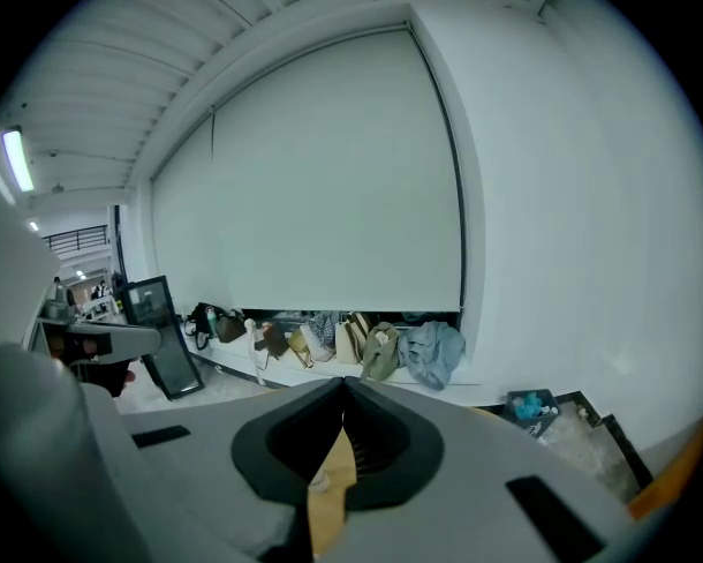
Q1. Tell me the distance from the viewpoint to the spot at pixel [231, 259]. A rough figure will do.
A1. 1.24 m

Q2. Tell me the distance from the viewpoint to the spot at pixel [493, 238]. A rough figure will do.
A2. 0.59 m

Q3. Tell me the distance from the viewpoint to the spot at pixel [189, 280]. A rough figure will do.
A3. 1.51 m

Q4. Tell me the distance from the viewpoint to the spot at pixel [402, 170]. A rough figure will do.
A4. 0.82 m

